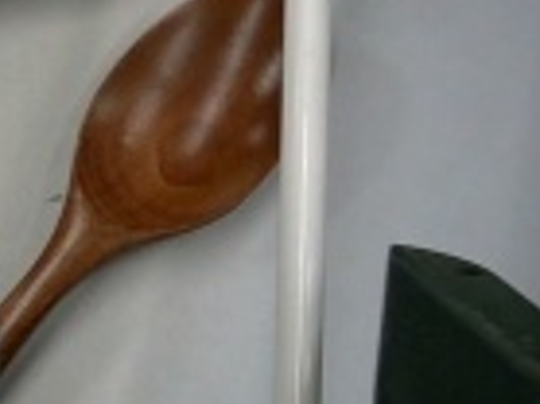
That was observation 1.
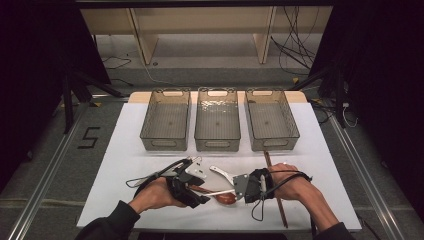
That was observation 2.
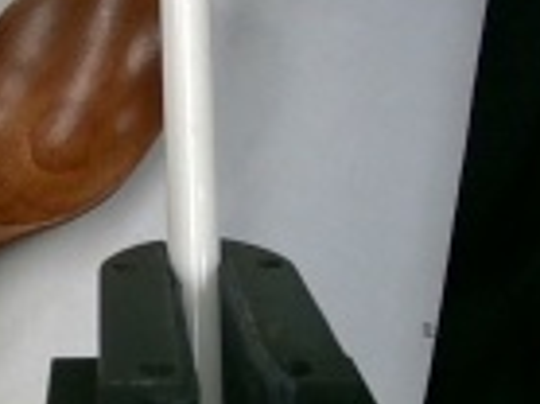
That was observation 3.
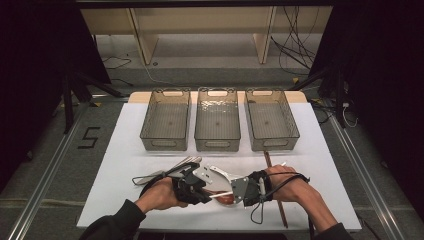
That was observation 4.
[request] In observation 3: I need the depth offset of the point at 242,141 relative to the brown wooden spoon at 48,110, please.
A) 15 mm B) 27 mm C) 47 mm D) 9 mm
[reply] B
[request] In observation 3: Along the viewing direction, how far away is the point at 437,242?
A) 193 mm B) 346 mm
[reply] A
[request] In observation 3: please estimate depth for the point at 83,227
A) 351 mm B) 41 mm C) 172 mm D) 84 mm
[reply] C
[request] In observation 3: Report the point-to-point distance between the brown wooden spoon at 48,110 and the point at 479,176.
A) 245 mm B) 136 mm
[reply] B
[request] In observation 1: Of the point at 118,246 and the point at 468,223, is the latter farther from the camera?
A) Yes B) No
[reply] A
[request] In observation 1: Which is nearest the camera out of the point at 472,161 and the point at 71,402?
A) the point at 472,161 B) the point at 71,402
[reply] B
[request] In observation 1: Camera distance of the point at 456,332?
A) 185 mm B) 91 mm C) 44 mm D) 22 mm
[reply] B
